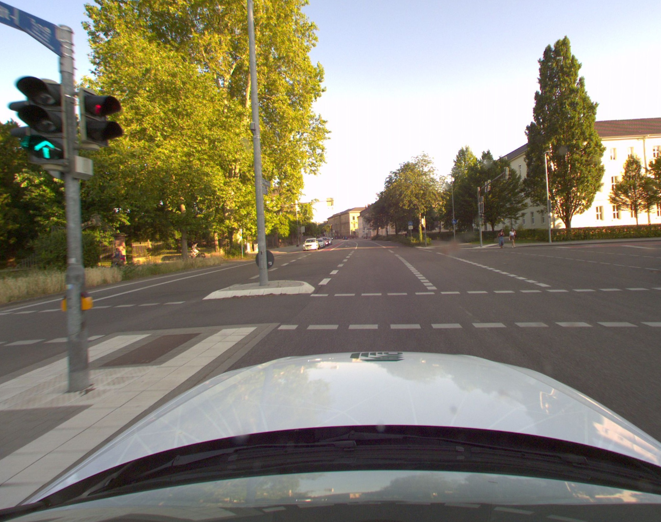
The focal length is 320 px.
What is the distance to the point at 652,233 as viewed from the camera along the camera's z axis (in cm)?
2599

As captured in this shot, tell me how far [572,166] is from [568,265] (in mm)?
25054

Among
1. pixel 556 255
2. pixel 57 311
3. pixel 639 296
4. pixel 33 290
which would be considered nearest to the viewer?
pixel 639 296

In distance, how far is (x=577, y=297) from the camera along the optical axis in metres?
6.68

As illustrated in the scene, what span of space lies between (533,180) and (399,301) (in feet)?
114

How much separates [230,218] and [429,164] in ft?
71.8

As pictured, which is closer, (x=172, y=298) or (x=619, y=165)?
(x=172, y=298)

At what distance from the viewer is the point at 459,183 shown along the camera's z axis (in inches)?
1775

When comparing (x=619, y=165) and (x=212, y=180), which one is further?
(x=619, y=165)

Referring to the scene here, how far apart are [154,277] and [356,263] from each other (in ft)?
33.6

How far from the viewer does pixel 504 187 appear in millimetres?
34368

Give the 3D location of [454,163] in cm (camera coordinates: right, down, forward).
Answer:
(1938, -1482, 4624)

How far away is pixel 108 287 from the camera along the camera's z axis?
14.6 meters

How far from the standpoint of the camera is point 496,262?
14629 millimetres

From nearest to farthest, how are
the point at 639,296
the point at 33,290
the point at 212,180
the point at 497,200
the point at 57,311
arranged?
the point at 639,296 → the point at 57,311 → the point at 33,290 → the point at 212,180 → the point at 497,200

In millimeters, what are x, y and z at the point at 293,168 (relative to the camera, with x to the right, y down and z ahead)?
(-3872, -10053, 35305)

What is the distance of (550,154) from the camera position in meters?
32.1

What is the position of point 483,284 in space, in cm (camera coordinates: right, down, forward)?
(449, 69, 893)

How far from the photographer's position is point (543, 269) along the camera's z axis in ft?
37.7

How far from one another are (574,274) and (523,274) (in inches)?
62.2

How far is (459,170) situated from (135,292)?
145 feet

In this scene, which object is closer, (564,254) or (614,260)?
(614,260)

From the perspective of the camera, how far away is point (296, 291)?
9.16 metres
